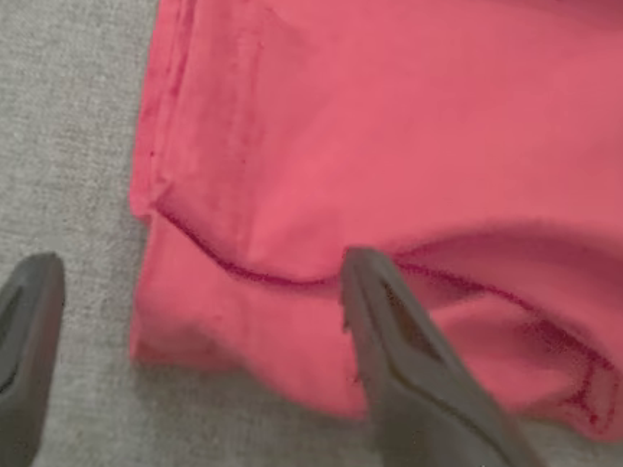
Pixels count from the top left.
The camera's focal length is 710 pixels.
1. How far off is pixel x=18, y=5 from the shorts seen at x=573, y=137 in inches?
around 4.8 inches
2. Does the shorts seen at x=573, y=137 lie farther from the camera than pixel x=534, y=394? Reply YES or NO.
YES
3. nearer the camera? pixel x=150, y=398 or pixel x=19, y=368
pixel x=19, y=368
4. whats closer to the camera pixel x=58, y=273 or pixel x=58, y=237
pixel x=58, y=273
